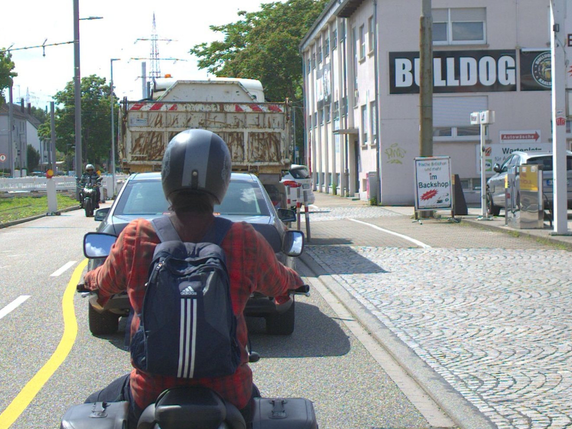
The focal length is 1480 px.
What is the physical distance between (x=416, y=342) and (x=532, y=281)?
535cm

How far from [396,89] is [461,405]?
133 ft

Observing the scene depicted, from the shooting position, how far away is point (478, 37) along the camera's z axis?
164 feet

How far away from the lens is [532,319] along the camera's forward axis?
14052 millimetres

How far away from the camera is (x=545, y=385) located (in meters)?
10.1

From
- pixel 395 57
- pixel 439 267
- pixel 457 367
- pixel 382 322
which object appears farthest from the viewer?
pixel 395 57

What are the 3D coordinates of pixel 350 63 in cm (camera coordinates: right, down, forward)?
(291, -678, 6676)

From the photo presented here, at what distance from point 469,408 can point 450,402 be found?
1.36 ft

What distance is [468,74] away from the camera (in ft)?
163

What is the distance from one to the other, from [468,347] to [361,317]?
304cm

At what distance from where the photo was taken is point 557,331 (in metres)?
13.2

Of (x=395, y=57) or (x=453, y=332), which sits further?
(x=395, y=57)

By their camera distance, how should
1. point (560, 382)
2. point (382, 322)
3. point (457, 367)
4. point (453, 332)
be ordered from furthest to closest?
1. point (382, 322)
2. point (453, 332)
3. point (457, 367)
4. point (560, 382)

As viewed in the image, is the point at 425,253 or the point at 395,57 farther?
the point at 395,57

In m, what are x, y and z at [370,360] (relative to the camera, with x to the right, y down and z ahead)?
(0.67, 1.16, 11.87)

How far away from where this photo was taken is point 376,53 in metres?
55.8

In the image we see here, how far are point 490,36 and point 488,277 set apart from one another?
31863mm

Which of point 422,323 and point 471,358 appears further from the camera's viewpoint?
point 422,323

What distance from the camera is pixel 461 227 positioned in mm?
31521

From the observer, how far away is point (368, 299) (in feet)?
54.5

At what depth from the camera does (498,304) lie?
1545cm

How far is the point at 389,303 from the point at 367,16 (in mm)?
42544

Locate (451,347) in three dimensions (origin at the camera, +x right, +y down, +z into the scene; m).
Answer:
(1.36, 1.09, 12.23)
